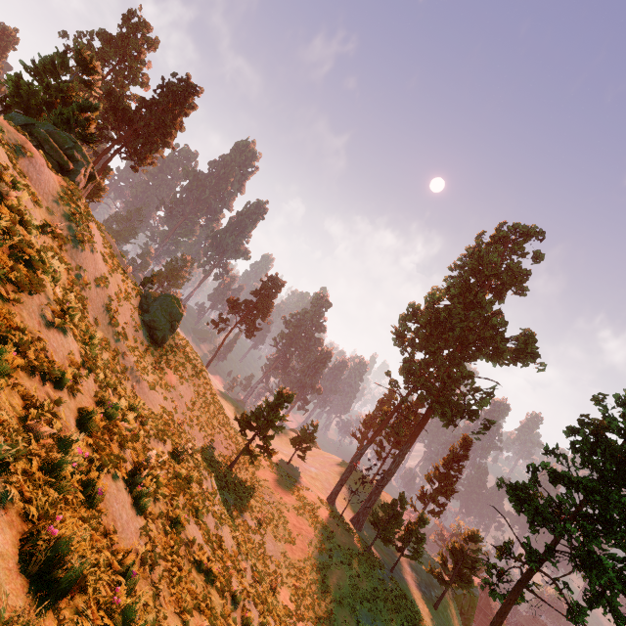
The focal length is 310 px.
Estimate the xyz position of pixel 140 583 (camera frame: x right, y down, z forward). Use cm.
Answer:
(-301, 472, 546)

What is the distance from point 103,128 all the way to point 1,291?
45.6 meters

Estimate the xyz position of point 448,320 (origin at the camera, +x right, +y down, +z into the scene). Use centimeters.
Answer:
(1419, 77, 3278)

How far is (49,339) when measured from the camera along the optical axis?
19.1 feet

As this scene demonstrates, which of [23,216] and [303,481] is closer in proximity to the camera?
[23,216]

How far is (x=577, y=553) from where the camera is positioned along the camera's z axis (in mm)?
15695

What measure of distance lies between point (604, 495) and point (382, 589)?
61.4 ft

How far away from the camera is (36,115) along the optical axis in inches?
938

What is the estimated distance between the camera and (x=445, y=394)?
34.2m

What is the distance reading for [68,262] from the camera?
14.2m

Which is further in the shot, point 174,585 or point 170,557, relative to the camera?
point 170,557

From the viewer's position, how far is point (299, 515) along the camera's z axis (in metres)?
28.0

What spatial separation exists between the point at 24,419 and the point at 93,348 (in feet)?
22.9

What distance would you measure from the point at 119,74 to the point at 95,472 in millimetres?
64404

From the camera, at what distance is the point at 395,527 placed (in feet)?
94.3

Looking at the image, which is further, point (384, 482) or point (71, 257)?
point (384, 482)

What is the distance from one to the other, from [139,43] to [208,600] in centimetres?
7051

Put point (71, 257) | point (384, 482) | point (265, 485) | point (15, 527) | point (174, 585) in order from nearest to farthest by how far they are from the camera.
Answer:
point (15, 527)
point (174, 585)
point (71, 257)
point (265, 485)
point (384, 482)

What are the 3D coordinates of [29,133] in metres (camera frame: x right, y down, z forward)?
(-15.58, -9.87, 17.22)

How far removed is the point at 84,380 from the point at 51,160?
16921mm

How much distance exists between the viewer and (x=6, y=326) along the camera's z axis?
4598 mm

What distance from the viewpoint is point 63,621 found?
8.67 feet

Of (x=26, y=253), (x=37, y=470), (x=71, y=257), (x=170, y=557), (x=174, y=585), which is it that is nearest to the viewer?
(x=37, y=470)
